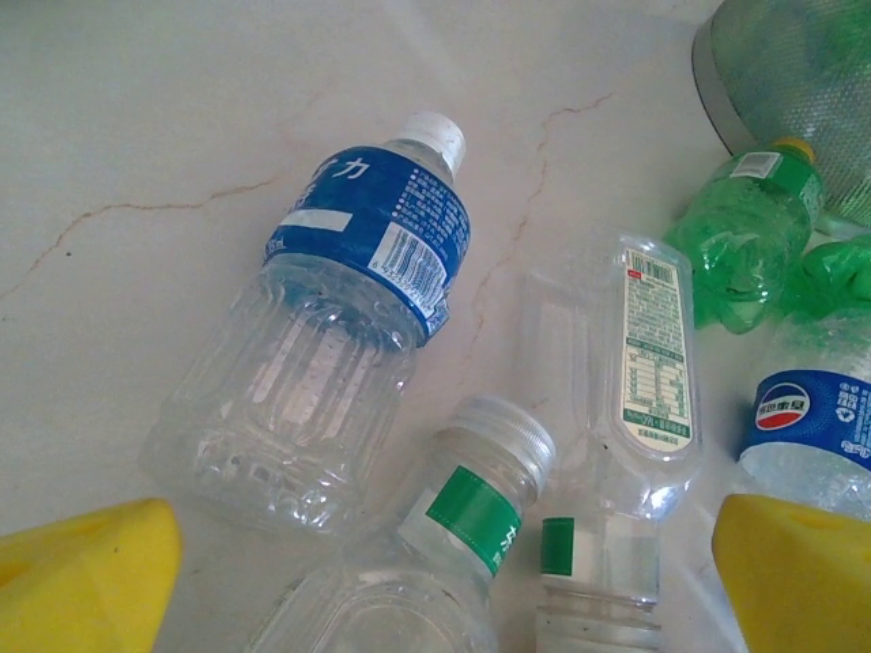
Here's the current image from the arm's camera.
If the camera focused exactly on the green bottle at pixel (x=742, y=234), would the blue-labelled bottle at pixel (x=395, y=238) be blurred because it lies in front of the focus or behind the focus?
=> in front of the focus
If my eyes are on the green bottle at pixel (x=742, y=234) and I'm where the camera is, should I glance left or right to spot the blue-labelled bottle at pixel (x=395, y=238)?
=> left
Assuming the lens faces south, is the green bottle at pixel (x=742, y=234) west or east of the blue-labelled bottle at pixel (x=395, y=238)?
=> west
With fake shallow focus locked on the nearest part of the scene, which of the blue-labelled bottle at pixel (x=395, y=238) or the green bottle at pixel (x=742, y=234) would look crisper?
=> the blue-labelled bottle
